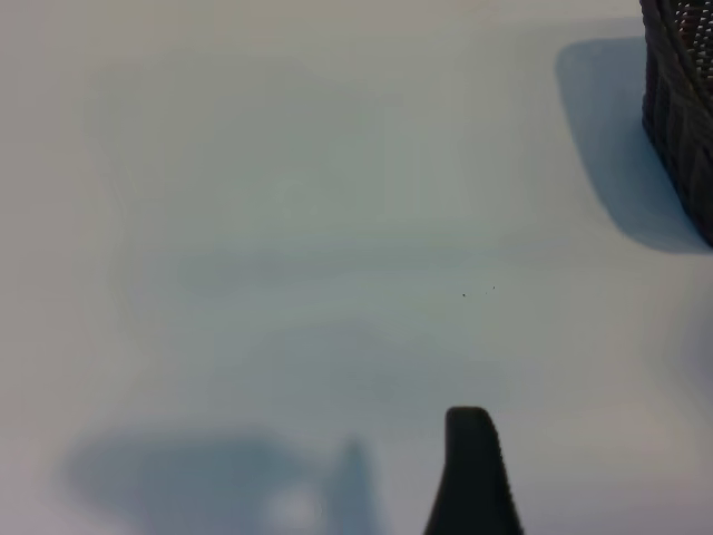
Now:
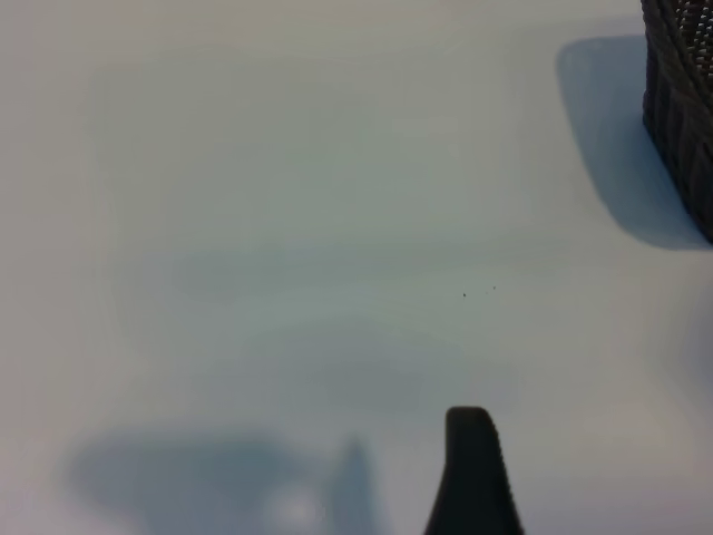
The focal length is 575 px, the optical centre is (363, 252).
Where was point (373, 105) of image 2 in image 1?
[373, 106]
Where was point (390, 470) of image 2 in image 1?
[388, 471]
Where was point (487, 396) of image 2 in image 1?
[485, 396]
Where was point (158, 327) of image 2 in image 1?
[157, 326]
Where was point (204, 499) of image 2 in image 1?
[202, 499]
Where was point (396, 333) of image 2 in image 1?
[395, 334]
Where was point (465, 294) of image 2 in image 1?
[464, 295]
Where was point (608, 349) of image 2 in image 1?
[607, 351]
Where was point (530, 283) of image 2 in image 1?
[530, 285]
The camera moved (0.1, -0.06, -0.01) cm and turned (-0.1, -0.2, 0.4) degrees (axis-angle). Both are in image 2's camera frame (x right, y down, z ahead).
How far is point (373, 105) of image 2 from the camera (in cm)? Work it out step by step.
Same point in image 1: (373, 106)
Lens distortion: small
With the camera's turn undone = (373, 106) rotated by (0.1, 0.2, -0.4) degrees = (374, 105)
Disparity in x = 374 - 373 = 1 px, too small to triangulate
Depth by eye ≈ 40.6 cm
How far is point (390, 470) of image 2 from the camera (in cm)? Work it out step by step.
Same point in image 1: (388, 471)
Lens distortion: small
With the camera's turn undone = (388, 471) rotated by (0.1, 0.2, -0.4) degrees = (392, 470)
Disparity in x = 392 - 390 = 2 px, too small to triangulate
Depth by eye ≈ 27.8 cm
